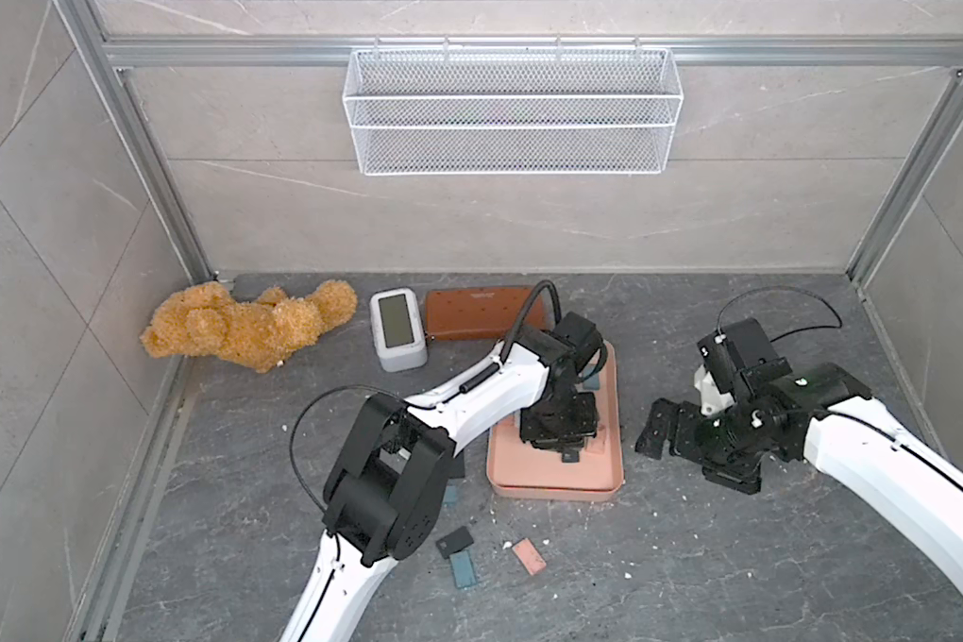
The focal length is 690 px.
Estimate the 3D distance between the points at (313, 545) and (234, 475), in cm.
16.6
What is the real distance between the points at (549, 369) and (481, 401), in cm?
10.6
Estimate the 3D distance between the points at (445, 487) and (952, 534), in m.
0.389
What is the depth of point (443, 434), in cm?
61.1
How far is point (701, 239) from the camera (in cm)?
121.0
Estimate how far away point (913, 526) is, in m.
0.509
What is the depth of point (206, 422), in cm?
104.7
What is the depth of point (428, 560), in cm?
90.7
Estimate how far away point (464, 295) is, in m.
1.174
